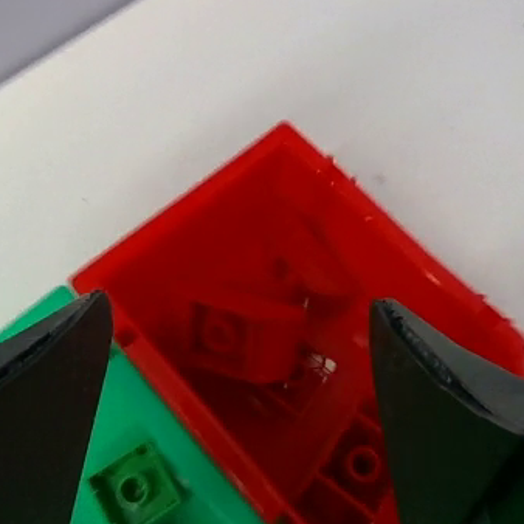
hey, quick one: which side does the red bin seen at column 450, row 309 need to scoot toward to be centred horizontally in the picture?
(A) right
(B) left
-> (B)
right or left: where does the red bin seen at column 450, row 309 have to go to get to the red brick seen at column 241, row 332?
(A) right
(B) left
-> (B)
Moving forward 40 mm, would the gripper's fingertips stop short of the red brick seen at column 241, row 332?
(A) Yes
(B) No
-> (A)
